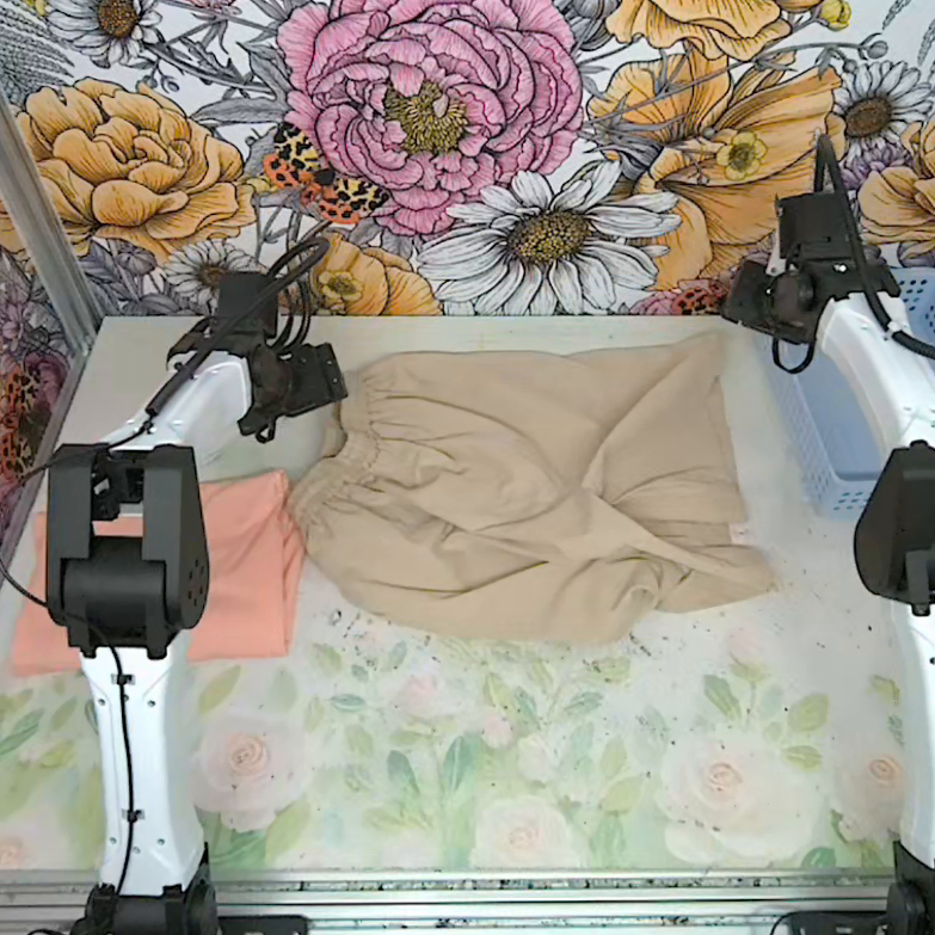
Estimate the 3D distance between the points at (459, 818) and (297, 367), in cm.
47.8
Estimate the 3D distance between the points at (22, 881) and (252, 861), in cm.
20.9
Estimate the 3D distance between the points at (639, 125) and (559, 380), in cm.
32.1
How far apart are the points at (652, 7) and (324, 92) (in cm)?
36.8
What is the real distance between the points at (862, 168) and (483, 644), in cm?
72.3
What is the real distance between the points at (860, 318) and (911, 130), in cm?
42.5
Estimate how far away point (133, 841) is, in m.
0.638
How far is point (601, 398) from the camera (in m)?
1.121
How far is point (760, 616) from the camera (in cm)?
98.0
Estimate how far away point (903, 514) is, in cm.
65.8
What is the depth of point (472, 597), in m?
0.956
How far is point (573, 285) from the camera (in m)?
1.233
